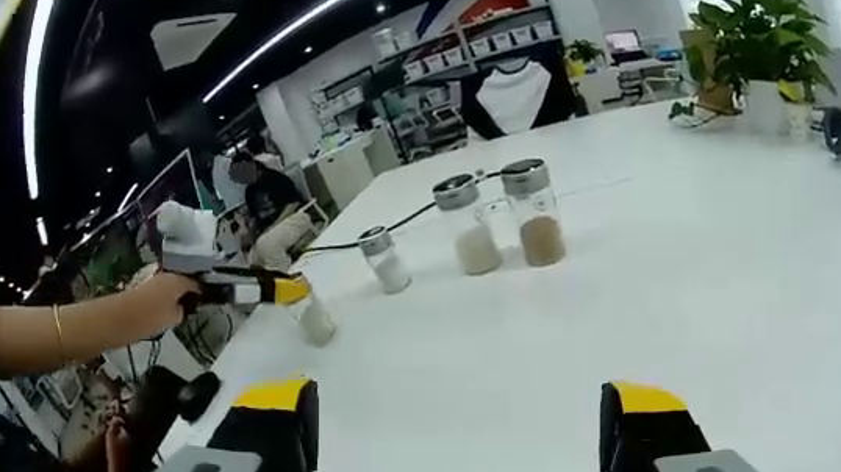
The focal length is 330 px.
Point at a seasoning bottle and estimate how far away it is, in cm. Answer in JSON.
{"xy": [522, 177], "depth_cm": 35.7}
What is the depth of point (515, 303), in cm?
35.8
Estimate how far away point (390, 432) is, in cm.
25.3
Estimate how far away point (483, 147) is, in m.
1.07
